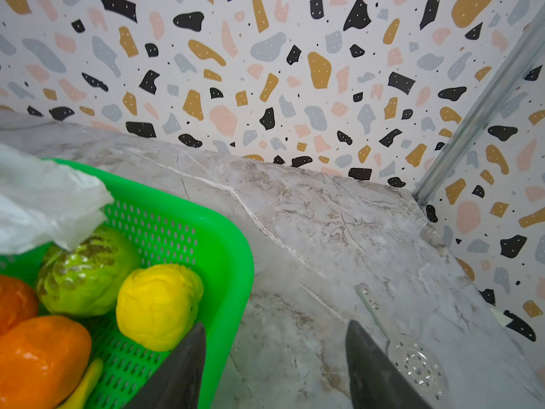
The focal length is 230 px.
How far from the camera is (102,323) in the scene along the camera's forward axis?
0.221 m

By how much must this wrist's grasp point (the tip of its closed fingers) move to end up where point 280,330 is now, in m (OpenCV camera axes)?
(0.008, 0.082, 0.161)

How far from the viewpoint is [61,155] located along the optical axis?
38.3 cm

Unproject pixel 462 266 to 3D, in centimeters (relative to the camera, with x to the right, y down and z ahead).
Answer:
(39.0, 11.8, 46.2)

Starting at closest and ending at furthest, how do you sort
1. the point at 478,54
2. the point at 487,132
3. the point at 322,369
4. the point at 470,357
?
1. the point at 322,369
2. the point at 470,357
3. the point at 478,54
4. the point at 487,132

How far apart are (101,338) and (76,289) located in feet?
0.193

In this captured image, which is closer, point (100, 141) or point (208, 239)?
point (208, 239)

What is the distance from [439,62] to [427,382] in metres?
0.474

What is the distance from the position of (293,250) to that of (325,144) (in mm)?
266

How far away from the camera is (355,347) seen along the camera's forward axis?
3.14 inches

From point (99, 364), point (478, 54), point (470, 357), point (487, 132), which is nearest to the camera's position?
point (99, 364)

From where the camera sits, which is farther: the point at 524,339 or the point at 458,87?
the point at 458,87

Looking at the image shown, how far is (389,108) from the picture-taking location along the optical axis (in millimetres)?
459

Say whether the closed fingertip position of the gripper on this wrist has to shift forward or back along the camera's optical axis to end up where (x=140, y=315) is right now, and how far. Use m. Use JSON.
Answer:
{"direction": "forward", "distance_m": 0.089}

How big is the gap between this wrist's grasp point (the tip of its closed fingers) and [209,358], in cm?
7.1

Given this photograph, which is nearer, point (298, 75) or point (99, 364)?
point (99, 364)

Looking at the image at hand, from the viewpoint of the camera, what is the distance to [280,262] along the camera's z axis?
1.055ft

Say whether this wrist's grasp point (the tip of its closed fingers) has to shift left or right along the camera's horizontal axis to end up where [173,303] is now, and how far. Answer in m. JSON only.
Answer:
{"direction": "left", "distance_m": 0.082}

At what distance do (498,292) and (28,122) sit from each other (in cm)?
89.2

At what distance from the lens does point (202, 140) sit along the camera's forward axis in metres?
0.504

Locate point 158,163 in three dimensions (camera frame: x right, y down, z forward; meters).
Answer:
(-0.209, -0.071, 0.422)

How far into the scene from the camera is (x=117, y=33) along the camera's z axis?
387mm

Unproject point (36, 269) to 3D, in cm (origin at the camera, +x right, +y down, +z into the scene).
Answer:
(-23.4, 6.0, 23.0)

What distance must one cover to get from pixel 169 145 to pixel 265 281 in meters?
0.338

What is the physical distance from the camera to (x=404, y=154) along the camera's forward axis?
52.0cm

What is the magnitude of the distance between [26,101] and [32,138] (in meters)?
0.119

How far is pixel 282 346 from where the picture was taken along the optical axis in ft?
0.802
